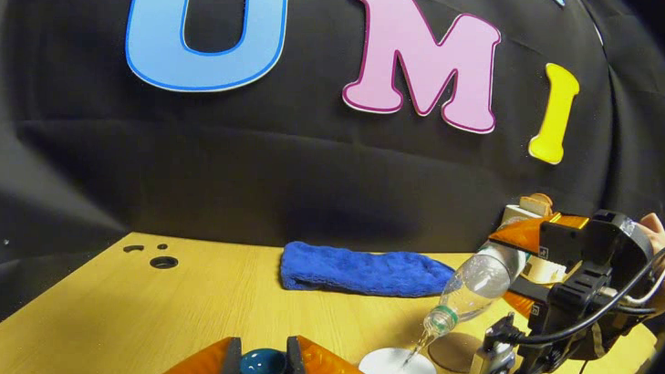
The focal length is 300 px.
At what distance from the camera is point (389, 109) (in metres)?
0.524

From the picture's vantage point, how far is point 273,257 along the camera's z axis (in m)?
0.577

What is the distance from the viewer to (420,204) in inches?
24.35

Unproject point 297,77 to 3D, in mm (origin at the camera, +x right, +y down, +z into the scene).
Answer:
(-50, -213, 471)

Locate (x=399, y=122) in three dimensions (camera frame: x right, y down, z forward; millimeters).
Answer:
(130, -136, 539)

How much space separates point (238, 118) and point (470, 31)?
526mm

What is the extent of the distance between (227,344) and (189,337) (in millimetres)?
237

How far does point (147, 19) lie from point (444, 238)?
0.796m

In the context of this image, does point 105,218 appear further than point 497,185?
No

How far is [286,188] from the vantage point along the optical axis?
556 millimetres

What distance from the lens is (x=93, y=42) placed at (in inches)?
13.20

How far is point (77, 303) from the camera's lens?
26.2 centimetres

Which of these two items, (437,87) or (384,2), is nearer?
(384,2)

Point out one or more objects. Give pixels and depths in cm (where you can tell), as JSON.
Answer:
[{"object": "bottle", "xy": [469, 289]}, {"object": "dark blue teacup lid", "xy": [263, 369], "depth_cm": 10.4}, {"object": "table", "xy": [111, 328], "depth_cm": 24.4}, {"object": "blue towel", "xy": [362, 272], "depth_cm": 54.8}]

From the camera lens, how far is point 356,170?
0.562m

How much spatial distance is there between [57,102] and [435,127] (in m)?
0.740

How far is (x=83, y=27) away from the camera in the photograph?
0.313 m
